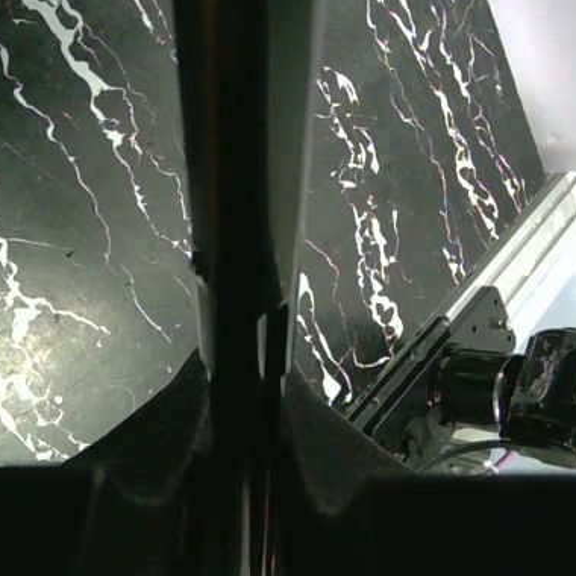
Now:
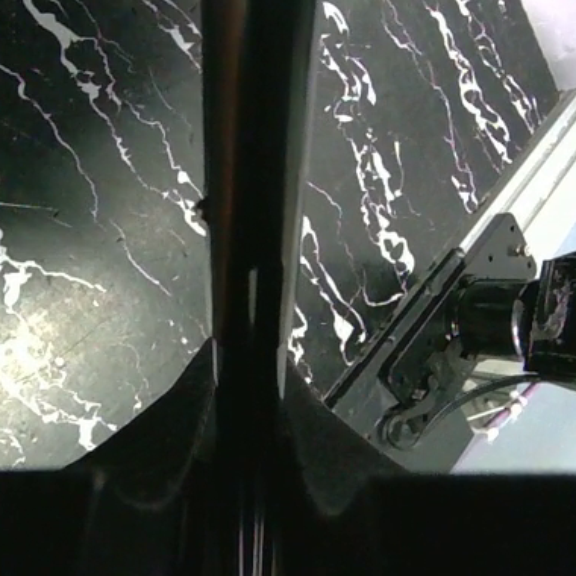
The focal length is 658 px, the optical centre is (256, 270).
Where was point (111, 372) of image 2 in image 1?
[107, 414]
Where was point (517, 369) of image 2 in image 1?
[493, 436]
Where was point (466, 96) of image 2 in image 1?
[461, 172]
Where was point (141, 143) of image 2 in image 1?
[158, 192]
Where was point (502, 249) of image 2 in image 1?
[485, 321]
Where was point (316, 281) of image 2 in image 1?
[309, 338]
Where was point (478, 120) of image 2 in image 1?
[470, 196]
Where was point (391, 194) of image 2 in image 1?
[386, 260]
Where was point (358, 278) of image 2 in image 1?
[349, 338]
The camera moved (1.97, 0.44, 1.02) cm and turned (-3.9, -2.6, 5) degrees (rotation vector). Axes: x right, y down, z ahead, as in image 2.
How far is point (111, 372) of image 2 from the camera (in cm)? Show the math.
Match in image 1: (107, 414)
Lens distortion: small
Corrected for the turn = (107, 414) rotated by (3.9, 2.6, -5) degrees = (151, 378)
Parallax in x = 151 − 111 = 40 px
Pixels from centre = 151 − 256 = -105 px
Depth = (focal length × move right − pixels from centre × move ahead) / parallax = (658 × 1.97 − (-105) × 1.02) / 40 = (1296.26 − (-107.1)) / 40 = 1403.36 / 40 = 35.1 cm
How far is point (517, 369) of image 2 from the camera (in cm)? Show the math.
Match in image 1: (493, 436)
Lens distortion: small
Corrected for the turn = (493, 436) rotated by (3.9, 2.6, -5) degrees = (536, 369)
Parallax in x = 536 − 517 = 19 px
Pixels from centre = 536 − 256 = 280 px
Depth = (focal length × move right − pixels from centre × move ahead) / parallax = (658 × 1.97 − 280 × 1.02) / 19 = (1296.26 − 285.6) / 19 = 1010.66 / 19 = 53.2 cm
